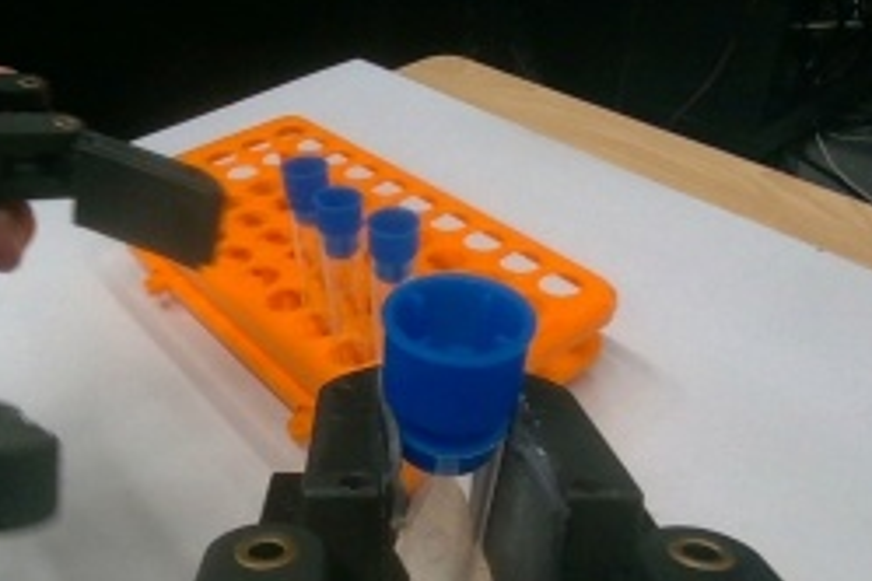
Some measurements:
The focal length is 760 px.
Prompt: How wide does the blue cap at (x=460, y=320) measure? Give it in centimetres. Return JSON.
Response: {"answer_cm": 1.3}

Prompt: So how long's the blue cap at (x=460, y=320)? Give it in centimetres. Return JSON.
Response: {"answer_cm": 2.0}

Prompt: Of the blue cap at (x=460, y=320) and the orange rack at (x=243, y=295), which sits deeper in the scene? Return JSON.
Response: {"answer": "orange rack"}

